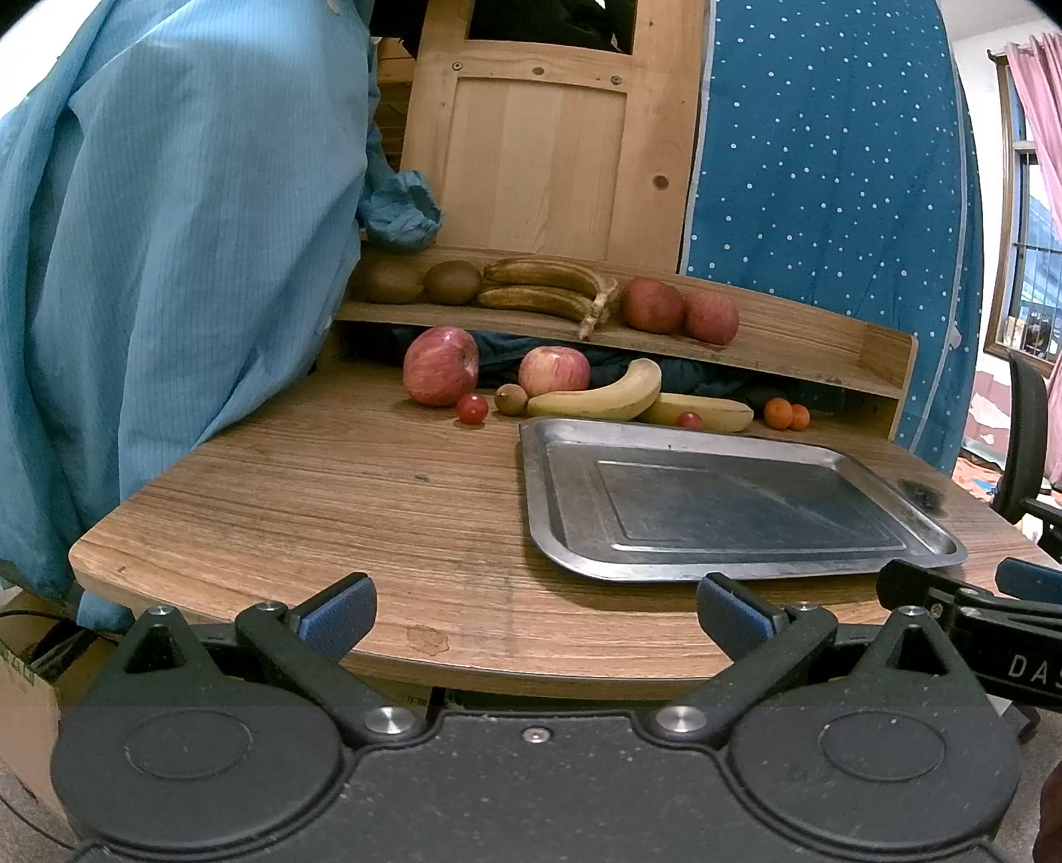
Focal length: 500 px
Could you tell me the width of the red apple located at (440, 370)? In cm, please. 6.1 cm
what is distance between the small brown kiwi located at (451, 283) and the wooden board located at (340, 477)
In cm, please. 29.9 cm
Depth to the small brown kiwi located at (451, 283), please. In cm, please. 49.7 cm
